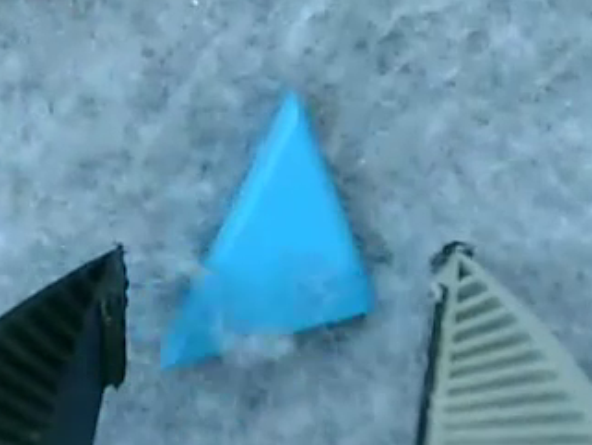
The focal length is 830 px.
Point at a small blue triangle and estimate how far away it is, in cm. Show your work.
Pixel: (283, 266)
Edge pixels: (222, 227), (372, 302)
Size in pixels = sqrt((372 - 222)^2 + (302 - 227)^2) = 168 px
Physical size ≈ 2.5 cm
Distance from the camera = focal length * physical size / size in pixels = 830 * 2.5 / 168 = 12.4 cm
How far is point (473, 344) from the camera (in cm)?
9.6
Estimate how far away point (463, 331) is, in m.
0.10
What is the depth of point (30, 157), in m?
0.13
